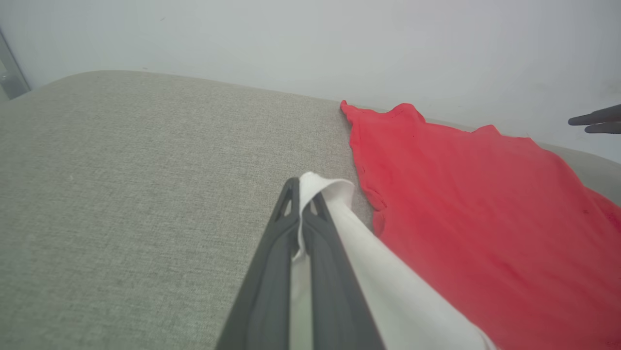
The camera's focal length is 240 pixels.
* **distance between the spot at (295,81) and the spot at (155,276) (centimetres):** 49.2
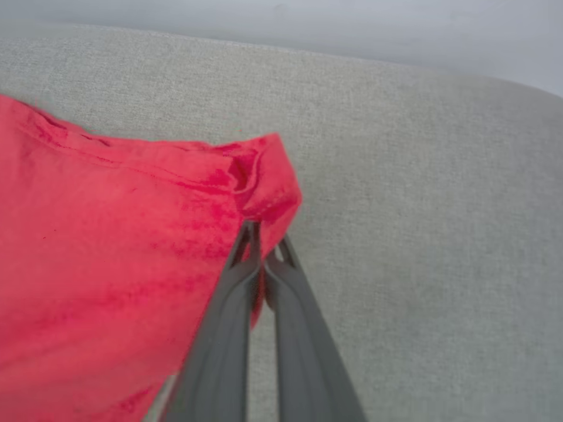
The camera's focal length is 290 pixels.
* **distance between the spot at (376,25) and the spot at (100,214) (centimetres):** 37.3
